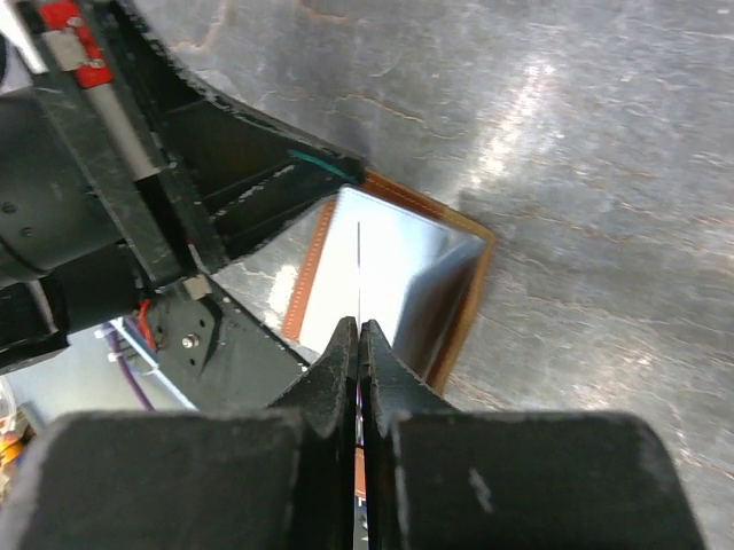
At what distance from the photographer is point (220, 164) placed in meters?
0.17

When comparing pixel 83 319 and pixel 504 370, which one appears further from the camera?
pixel 83 319

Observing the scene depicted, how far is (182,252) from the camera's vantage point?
6.42 inches

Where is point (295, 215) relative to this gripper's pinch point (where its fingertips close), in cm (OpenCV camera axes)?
(-2.9, -4.5, 5.1)

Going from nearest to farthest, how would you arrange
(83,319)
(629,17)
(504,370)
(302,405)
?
(302,405) → (629,17) → (504,370) → (83,319)

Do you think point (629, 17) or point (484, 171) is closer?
point (629, 17)

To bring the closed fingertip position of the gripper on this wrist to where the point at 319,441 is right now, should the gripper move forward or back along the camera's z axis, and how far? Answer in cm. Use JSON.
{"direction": "back", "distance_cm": 10.9}

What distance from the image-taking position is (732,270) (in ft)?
0.51

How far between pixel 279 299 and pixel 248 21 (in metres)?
0.16

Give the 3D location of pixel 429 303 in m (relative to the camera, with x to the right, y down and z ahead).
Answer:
(0.031, 0.013, 0.214)

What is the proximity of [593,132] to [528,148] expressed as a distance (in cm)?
2.4

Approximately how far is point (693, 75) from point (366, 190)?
0.13 metres

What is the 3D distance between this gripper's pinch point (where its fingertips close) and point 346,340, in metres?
0.03

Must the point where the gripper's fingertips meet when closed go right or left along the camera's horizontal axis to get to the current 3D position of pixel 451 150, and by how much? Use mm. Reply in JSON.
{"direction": "right", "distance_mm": 40}

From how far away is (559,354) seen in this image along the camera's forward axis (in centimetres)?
19.5

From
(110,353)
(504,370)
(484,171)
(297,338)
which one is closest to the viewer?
(484,171)

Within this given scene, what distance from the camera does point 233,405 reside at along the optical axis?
330 millimetres

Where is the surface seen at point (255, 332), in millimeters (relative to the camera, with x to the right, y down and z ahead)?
(-74, 38, 302)

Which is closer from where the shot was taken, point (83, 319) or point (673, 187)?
point (673, 187)

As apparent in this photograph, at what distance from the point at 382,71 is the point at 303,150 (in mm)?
54

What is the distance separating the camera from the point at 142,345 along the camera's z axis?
0.40m

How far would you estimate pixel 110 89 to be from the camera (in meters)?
0.13

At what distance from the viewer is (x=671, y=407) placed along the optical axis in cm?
17.6

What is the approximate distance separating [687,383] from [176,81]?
215 mm

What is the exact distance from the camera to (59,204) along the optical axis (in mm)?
141

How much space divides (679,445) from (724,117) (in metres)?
0.12

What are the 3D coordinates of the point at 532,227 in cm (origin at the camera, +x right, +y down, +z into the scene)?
(7.0, -2.0, 18.6)
